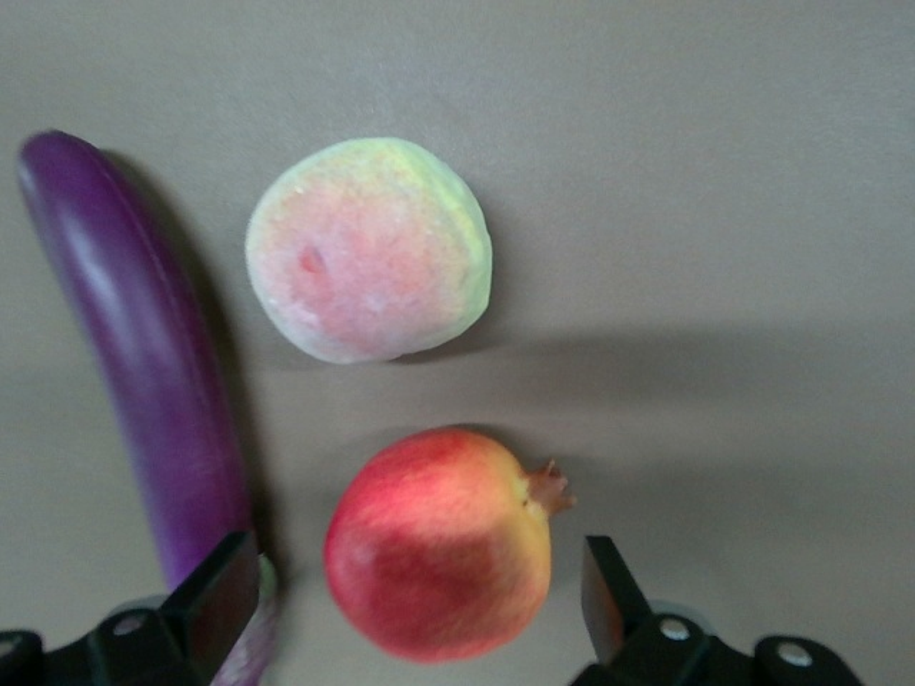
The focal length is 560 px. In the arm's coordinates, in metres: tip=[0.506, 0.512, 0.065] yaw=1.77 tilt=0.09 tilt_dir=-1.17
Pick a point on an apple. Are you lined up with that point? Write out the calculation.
Apple: pixel (441, 543)
Where the gripper would land: (425, 543)
Gap right in the image ≈ 0.004 m
Gap up in the image ≈ -0.001 m
Image right, in the arm's axes = (cos(yaw), sin(yaw)) = (cos(1.77), sin(1.77)) = (-0.198, 0.980)
Image up, in the arm's axes = (-sin(yaw), cos(yaw)) = (-0.980, -0.198)
Move = gap right * image right + gap up * image up = 0.004 * (-0.198, 0.980) + (-0.001) * (-0.980, -0.198) = (0.000, 0.004) m
New position = tip + move = (0.506, 0.512) + (0.000, 0.004) = (0.506, 0.516) m
Distance to move = sqrt(0.000^2 + 0.004^2) = 0.004 m
Lined up (within 0.02 m)? 0.004 < 0.02, so yes
